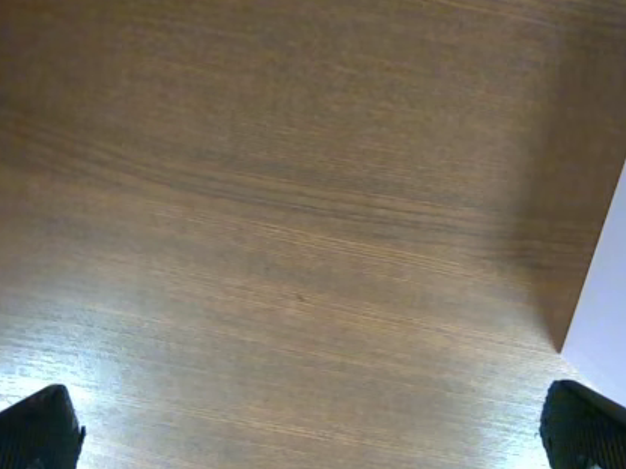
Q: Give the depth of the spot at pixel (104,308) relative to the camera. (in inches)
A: 16 inches or so.
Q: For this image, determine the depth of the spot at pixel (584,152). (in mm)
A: 347 millimeters, roughly.
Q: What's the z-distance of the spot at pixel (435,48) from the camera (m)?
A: Depth: 0.35 meters.
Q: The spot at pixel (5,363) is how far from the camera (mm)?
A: The camera is 410 millimeters from the spot at pixel (5,363).
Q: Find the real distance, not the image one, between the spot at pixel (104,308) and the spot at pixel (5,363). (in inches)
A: Around 4 inches, point to point.
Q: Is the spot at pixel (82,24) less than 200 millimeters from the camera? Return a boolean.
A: false
